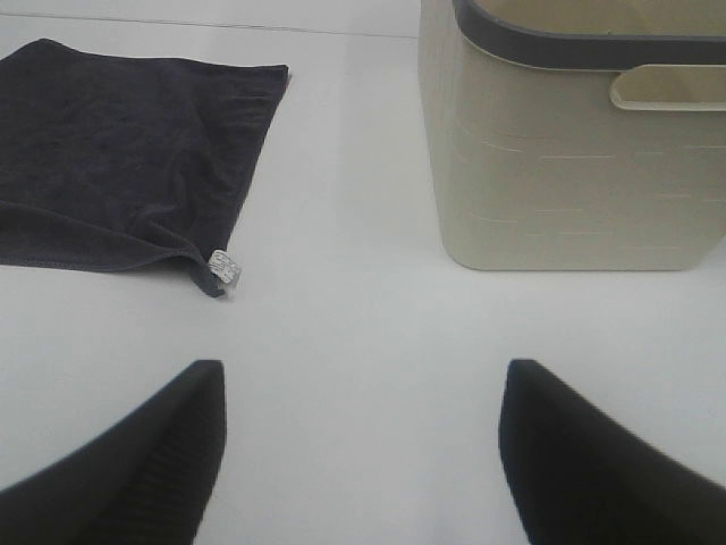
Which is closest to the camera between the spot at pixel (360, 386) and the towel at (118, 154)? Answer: It's the spot at pixel (360, 386).
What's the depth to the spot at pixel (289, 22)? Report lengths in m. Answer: Around 0.711 metres.
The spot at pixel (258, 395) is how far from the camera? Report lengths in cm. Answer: It's about 38.8 centimetres away.
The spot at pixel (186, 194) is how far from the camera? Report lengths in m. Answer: About 0.499 metres.
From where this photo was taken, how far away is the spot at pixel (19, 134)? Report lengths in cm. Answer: About 55.6 centimetres.
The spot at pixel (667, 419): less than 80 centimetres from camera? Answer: Yep
